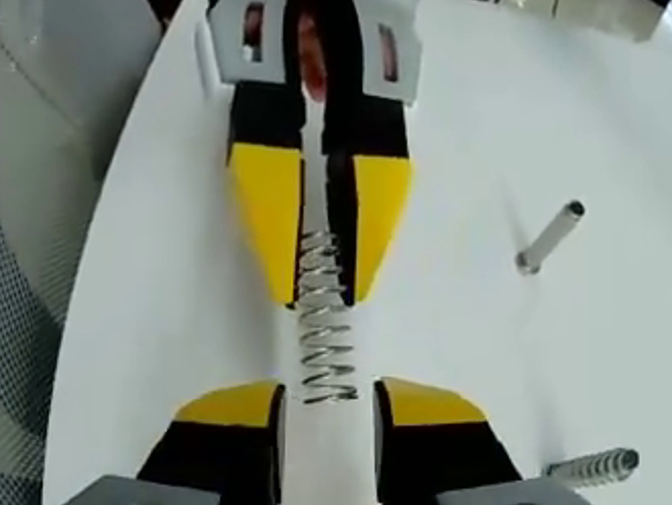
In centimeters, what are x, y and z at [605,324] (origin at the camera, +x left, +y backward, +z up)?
(-16.7, -22.9, -5.0)

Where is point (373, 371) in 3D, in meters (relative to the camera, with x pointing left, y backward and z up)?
(-0.018, -0.202, -0.057)

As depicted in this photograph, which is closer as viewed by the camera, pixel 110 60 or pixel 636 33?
pixel 110 60

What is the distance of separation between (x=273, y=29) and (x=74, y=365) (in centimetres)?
17.8

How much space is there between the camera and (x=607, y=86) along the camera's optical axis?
1.275 feet

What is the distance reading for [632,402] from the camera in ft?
0.665

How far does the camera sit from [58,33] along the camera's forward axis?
0.776 feet

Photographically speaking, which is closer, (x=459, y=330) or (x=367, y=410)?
(x=367, y=410)

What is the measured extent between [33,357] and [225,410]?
0.170 m

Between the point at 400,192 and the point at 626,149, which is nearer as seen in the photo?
the point at 400,192

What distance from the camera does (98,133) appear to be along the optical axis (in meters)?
0.269

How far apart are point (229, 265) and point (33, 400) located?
13.5 cm

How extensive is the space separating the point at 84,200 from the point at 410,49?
0.224 meters

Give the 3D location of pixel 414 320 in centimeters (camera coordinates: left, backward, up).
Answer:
(-4.0, -21.9, -3.6)

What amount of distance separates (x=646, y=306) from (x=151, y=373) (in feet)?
0.995

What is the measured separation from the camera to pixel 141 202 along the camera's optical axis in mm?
235

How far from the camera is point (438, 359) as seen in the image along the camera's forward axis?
0.209 metres

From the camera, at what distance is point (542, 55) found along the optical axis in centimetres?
39.7

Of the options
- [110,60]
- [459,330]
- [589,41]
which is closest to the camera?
[459,330]

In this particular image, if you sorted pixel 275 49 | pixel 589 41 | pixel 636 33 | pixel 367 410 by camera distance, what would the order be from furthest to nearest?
pixel 636 33 > pixel 589 41 > pixel 367 410 > pixel 275 49

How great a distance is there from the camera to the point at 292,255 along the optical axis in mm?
125

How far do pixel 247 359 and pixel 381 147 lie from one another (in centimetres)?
11.8

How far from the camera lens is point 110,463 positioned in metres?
0.159
